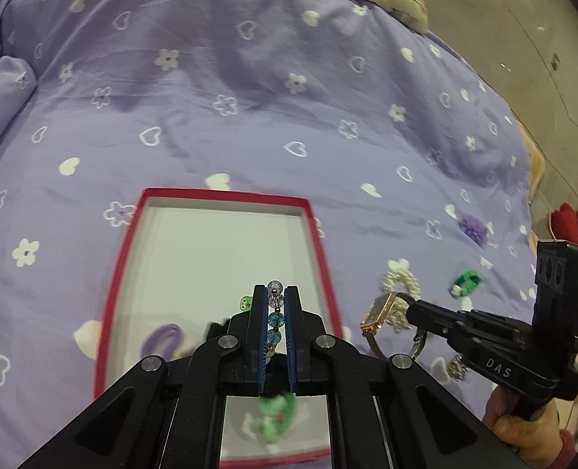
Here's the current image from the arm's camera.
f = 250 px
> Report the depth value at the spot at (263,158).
14.8 inches
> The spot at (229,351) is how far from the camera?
2.8 inches
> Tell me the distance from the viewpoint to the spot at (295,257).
11.5 inches
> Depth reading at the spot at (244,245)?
11.3 inches
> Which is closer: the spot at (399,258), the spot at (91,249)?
the spot at (91,249)
